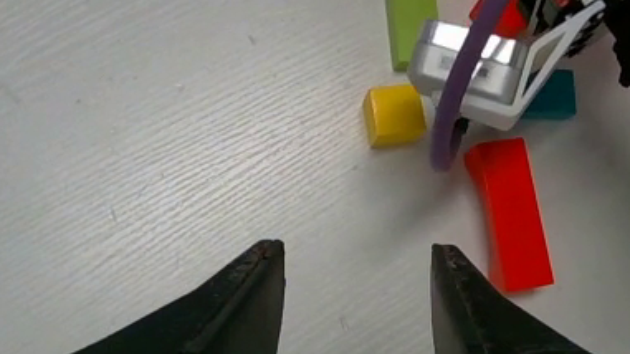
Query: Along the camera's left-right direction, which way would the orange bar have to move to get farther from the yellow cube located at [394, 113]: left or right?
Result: Right
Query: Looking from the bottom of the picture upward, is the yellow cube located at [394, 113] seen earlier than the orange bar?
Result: No
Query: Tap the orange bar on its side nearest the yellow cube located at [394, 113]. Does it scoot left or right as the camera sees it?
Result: Right
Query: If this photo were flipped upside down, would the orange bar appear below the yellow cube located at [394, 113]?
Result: No
